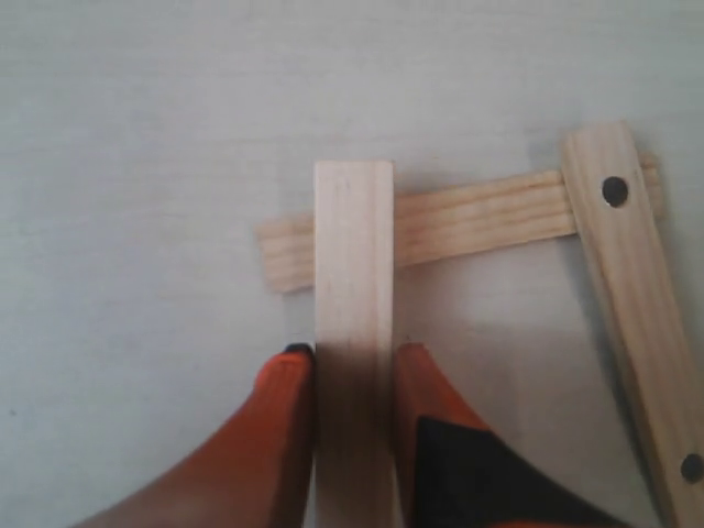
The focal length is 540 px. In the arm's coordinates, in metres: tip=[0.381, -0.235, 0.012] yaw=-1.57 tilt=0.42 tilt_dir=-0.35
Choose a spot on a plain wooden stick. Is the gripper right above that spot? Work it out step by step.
Plain wooden stick: pixel (627, 263)
Spot straight below the gripper: (358, 384)
Error right in the picture ≈ 0.067 m
Error up in the picture ≈ 0.026 m
Picture right, in the arm's axes = (cos(yaw), sin(yaw)) = (cos(-1.57), sin(-1.57)) = (0.001, -1.000)
Picture up, in the arm's axes = (-sin(yaw), cos(yaw)) = (1.000, 0.001)
Move = error right × picture right + error up × picture up = 0.067 × (0.001, -1.000) + 0.026 × (1.000, 0.001) = (0.026, -0.067) m
Target = tip + move = (0.381, -0.235) + (0.026, -0.067) = (0.407, -0.302) m
Distance to move = √(0.026² + (-0.067)²) = 0.072 m
Lined up (within 0.02 m)? 0.072 ≥ 0.02, so no
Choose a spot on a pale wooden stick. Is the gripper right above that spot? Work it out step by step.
Pale wooden stick: pixel (353, 189)
Spot straight below the gripper: (358, 384)
Error right in the picture ≈ -0.003 m
Error up in the picture ≈ 0.041 m
Picture right, in the arm's axes = (cos(yaw), sin(yaw)) = (cos(-1.57), sin(-1.57)) = (0.001, -1.000)
Picture up, in the arm's axes = (-sin(yaw), cos(yaw)) = (1.000, 0.001)
Move = error right × picture right + error up × picture up = -0.003 × (0.001, -1.000) + 0.041 × (1.000, 0.001) = (0.041, 0.003) m
Target = tip + move = (0.381, -0.235) + (0.041, 0.003) = (0.422, -0.232) m
Distance to move = √(0.041² + 0.003²) = 0.041 m
Lined up (within 0.02 m)? 0.041 ≥ 0.02, so no
